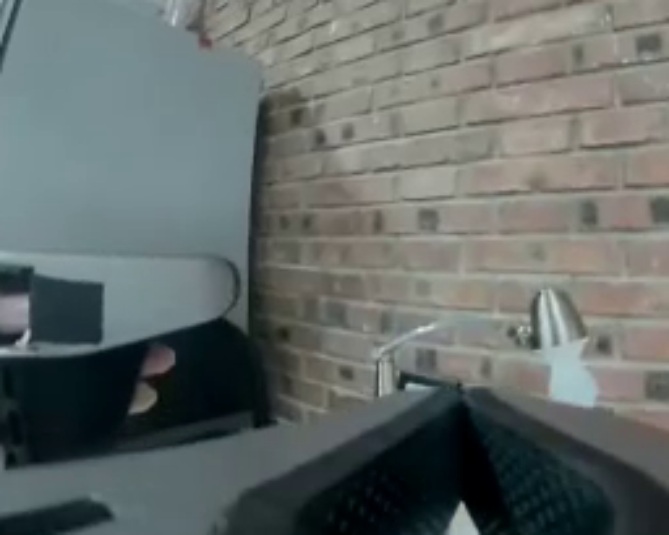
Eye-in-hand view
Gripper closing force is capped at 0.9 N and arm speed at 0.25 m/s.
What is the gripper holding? Nothing that can be seen
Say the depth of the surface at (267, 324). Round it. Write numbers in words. ninety-three centimetres
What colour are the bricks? Reddish brown
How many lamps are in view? There is one lamp in view.
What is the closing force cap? The closing force is capped at 0.9 N.
